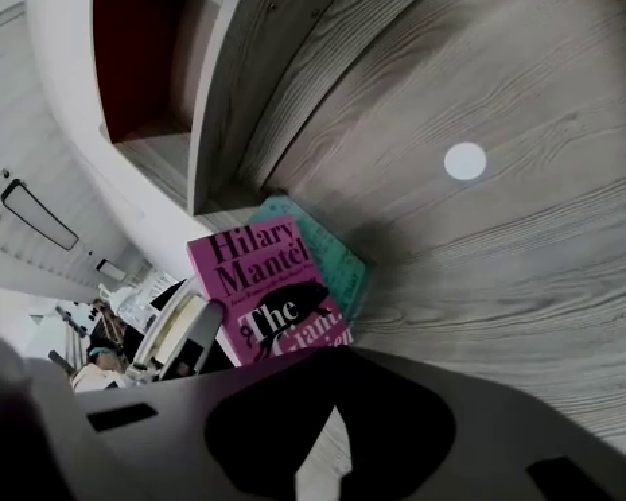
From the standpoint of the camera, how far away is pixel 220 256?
0.250 meters

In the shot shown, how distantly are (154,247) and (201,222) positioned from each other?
6.137 feet

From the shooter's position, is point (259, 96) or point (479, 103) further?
point (259, 96)

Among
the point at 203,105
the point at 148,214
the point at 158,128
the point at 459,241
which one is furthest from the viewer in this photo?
the point at 148,214

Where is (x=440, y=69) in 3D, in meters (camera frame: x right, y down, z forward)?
(0.116, -0.172, 0.131)

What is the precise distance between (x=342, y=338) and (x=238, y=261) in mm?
204

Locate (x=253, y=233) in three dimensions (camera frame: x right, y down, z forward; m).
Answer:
(-0.085, -0.024, 0.288)

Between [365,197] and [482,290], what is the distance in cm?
20.6

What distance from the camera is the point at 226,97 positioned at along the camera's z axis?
14.6 centimetres

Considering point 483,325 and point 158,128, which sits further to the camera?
point 158,128

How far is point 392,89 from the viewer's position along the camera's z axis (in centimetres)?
16.9

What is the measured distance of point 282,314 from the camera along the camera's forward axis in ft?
0.904

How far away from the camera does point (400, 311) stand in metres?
0.284

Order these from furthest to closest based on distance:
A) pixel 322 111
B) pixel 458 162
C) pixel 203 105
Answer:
pixel 322 111 > pixel 458 162 > pixel 203 105

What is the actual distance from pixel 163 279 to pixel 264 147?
4699 mm

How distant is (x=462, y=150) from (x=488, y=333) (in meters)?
0.203

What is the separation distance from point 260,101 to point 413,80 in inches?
6.77

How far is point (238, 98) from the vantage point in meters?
0.166

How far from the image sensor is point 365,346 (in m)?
0.297

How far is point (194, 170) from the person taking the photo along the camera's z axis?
208mm

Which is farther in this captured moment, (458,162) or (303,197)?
(303,197)

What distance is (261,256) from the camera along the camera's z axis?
0.285 meters

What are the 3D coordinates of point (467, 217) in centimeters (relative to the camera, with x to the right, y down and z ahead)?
(21.3, -4.6, 23.5)
